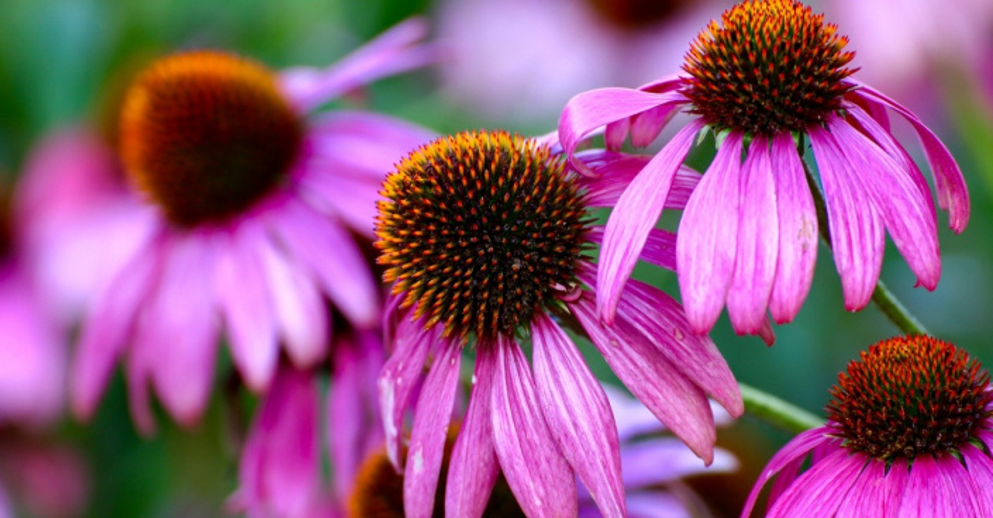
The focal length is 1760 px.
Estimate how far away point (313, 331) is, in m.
0.421
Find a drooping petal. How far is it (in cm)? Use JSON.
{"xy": [637, 220], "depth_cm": 27.5}
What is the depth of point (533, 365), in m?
0.303
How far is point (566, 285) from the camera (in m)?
0.308
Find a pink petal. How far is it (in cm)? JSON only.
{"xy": [710, 237], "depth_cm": 26.8}
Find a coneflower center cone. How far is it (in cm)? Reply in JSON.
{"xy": [481, 232], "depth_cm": 31.6}
